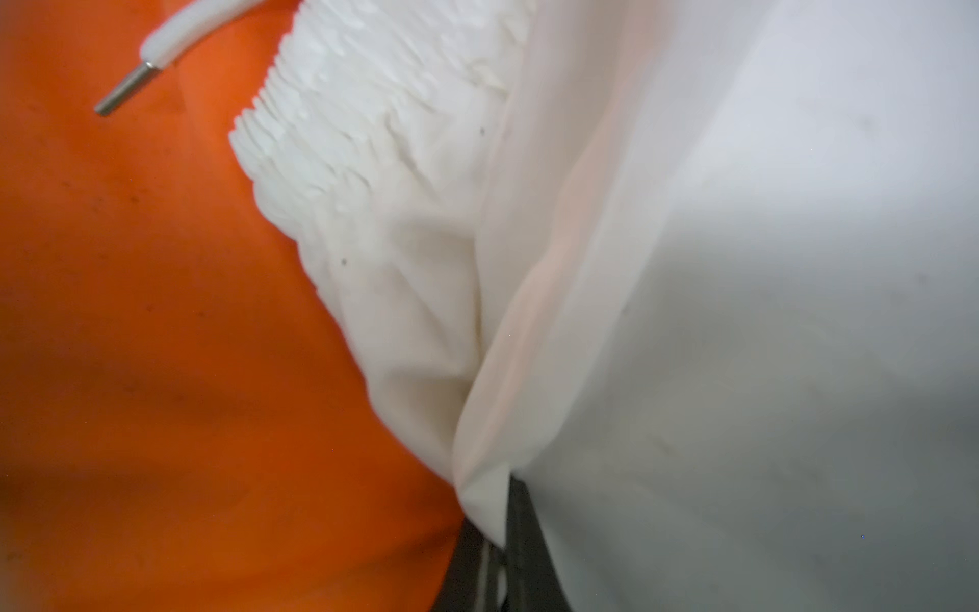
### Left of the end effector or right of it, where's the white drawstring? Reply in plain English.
Confirmed: left.

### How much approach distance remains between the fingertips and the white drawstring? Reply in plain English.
Around 2.2 inches to go.

